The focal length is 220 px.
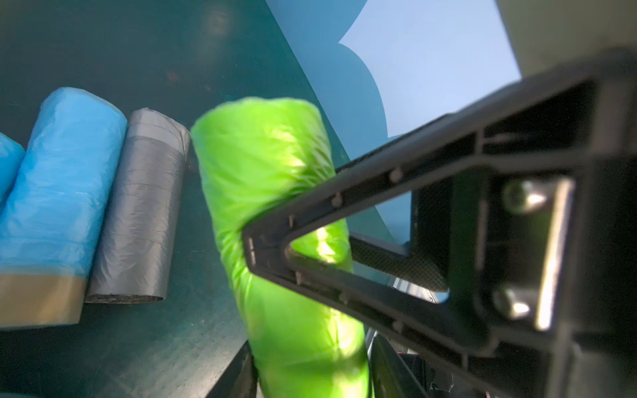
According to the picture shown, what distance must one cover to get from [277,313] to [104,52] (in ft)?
0.96

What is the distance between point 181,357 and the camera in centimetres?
18.6

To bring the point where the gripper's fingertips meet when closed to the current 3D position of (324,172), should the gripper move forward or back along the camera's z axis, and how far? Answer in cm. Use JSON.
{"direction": "back", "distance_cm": 1.9}

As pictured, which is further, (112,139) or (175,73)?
(175,73)

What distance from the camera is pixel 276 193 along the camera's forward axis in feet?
0.23

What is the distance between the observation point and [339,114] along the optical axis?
18.43 inches

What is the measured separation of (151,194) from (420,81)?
0.42 meters

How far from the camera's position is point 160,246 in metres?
0.17

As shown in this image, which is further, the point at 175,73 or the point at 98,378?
the point at 175,73

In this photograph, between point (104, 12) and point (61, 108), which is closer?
point (61, 108)

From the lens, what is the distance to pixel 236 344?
0.714 ft

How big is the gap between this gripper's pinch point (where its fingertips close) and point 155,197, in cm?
15.9

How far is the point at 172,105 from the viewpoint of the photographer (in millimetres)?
244

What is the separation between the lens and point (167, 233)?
0.568 feet

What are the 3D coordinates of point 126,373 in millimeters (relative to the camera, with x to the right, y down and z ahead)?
(-136, 109, 160)

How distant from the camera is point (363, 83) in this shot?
422 millimetres

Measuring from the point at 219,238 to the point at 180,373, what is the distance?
0.17 meters

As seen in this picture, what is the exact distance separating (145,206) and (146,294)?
6.0cm

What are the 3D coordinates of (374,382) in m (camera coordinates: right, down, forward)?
(0.022, 0.057, 0.080)

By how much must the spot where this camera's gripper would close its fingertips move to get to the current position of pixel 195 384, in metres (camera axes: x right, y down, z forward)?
(-0.099, 0.085, 0.091)

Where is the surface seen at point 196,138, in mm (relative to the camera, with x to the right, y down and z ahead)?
(-38, -23, 72)

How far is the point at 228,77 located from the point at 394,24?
27.8 cm

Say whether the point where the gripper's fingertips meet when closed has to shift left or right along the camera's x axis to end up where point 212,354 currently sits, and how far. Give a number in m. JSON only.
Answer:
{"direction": "left", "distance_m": 0.092}

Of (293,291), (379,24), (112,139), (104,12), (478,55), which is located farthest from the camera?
(379,24)

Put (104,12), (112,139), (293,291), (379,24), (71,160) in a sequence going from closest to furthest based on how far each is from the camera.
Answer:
1. (293,291)
2. (71,160)
3. (112,139)
4. (104,12)
5. (379,24)

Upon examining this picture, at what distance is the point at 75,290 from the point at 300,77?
44.6 centimetres

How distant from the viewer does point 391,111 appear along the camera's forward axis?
1.394 ft
